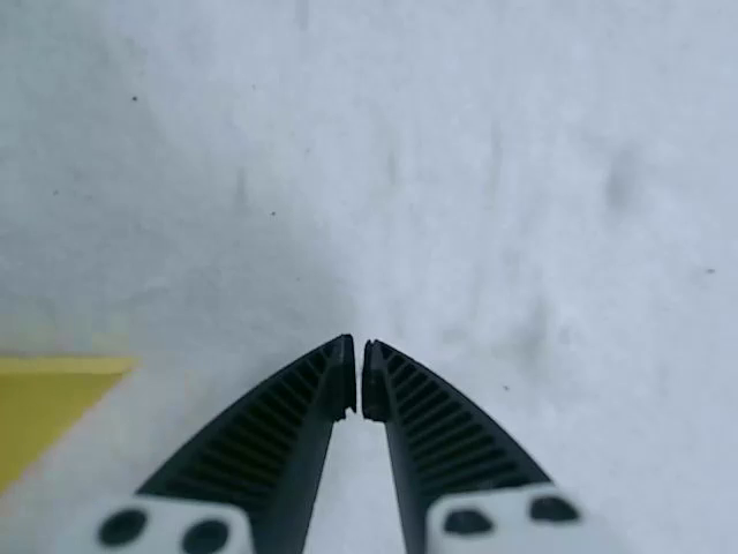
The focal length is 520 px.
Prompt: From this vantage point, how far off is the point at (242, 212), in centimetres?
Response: 12.8

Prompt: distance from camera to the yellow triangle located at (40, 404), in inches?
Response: 5.1

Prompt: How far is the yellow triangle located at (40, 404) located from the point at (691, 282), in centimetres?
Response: 17.1

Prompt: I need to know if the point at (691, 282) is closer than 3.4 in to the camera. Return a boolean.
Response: false

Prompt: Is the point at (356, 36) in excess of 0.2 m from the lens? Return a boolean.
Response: false

